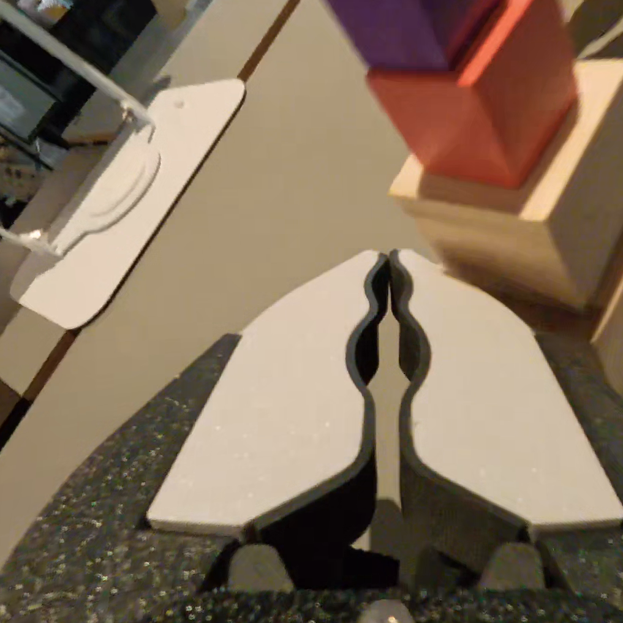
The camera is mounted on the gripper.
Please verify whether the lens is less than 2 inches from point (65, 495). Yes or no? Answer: No.
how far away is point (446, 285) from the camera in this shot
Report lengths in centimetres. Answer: Approximately 10.8 centimetres.
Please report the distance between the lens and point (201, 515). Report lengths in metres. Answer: Approximately 0.069 metres.
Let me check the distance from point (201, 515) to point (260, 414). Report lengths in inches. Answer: Approximately 0.7 inches.
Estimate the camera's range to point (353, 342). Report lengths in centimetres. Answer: Approximately 9.5 centimetres.
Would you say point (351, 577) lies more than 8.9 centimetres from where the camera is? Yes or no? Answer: Yes.
